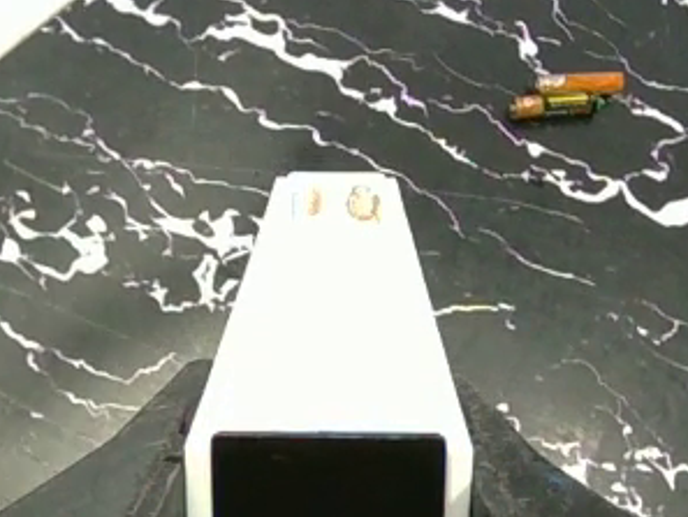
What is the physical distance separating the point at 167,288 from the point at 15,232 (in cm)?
6.3

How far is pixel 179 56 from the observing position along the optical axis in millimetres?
436

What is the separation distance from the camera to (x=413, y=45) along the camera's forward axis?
18.19 inches

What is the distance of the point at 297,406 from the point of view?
0.106 m

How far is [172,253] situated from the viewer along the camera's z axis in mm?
394

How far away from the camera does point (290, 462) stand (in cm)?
10.1

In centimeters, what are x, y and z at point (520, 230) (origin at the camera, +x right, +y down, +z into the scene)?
(7.5, -1.2, 42.9)

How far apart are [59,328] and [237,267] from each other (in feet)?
0.235

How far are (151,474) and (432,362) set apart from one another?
0.036 metres

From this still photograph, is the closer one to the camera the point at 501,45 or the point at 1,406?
the point at 1,406

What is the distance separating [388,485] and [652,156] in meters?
0.390

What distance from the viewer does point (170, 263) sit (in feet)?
1.287

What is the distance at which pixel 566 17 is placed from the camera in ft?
1.600

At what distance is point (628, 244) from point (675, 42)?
0.401 feet

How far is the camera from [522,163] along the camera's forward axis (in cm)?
44.4

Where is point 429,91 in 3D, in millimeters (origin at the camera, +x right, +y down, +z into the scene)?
(39, -75, 452)

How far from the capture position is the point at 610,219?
0.440 metres

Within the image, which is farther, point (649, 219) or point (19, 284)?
point (649, 219)

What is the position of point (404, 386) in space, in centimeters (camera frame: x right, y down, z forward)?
(0.7, 1.4, 11.2)

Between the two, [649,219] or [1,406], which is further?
[649,219]

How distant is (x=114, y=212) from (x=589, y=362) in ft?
0.657
